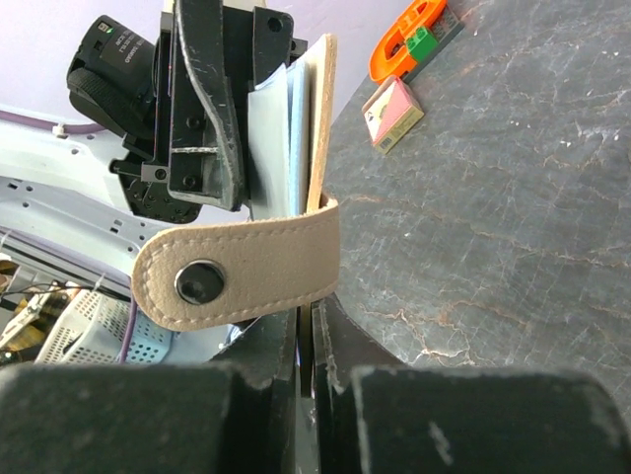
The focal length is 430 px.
In this wrist-cam shot, is the card holder @ column 225, row 274 right of the fingers? Format: JSON
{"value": false}
What distance separates the card holder @ column 225, row 274 from the camera, in metres? Format: JSON
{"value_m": 0.088}
